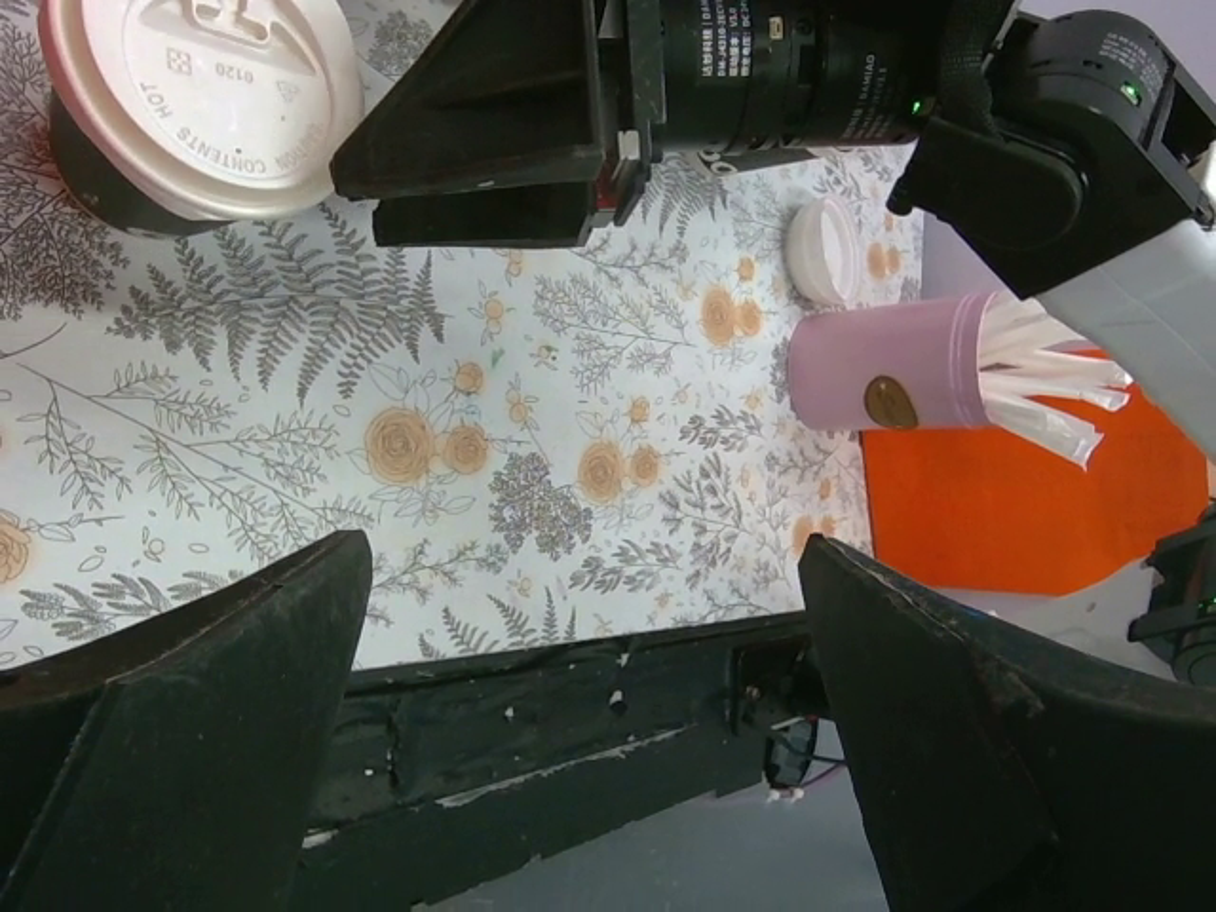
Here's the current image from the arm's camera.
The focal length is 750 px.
Do you know how wide the pink cup near x=897, y=365 is, in millimetres? Answer in JSON.
=> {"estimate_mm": 98}
What is the depth value of the pink cup near x=897, y=365, in millimetres? Answer in JSON.
=> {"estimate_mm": 572}
What's the distance from my viewpoint to the white lid near x=825, y=238, in millimetres? Answer in JSON.
=> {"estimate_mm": 611}
What length does the pink cup near x=897, y=365 have, in millimetres? Answer in JSON.
=> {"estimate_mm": 151}
